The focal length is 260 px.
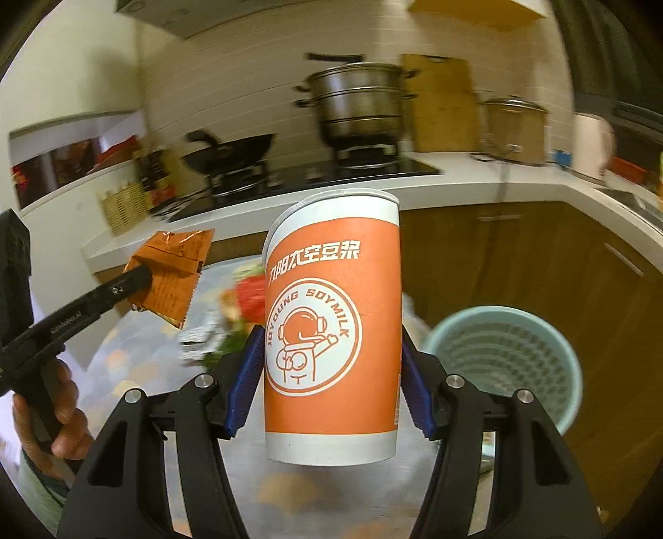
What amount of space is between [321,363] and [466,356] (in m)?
0.447

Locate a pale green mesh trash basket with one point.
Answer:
(505, 360)

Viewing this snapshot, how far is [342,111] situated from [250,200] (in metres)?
0.339

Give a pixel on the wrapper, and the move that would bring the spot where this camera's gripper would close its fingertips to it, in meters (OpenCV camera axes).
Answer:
(174,271), offset (-0.127, -0.035, 0.049)

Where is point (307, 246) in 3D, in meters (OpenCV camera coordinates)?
(-0.009, -0.009, 0.100)

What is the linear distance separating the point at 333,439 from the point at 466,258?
61.9 centimetres

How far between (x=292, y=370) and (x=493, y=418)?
7.3 centimetres

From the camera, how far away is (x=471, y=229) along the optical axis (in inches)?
21.17

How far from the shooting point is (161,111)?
79.4cm

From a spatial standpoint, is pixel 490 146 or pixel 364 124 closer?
pixel 364 124

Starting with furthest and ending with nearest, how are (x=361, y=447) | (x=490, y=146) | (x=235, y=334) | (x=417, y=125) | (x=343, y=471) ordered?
(x=417, y=125)
(x=490, y=146)
(x=235, y=334)
(x=343, y=471)
(x=361, y=447)

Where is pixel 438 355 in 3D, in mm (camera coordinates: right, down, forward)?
(171, 137, 366)

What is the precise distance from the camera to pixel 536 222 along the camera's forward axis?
0.526m

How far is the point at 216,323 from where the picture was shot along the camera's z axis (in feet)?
1.230

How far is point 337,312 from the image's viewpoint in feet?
0.291

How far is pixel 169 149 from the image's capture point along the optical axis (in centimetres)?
89.1

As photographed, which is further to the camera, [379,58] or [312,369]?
[379,58]

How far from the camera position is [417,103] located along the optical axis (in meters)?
0.821

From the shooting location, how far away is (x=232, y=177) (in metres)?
0.733
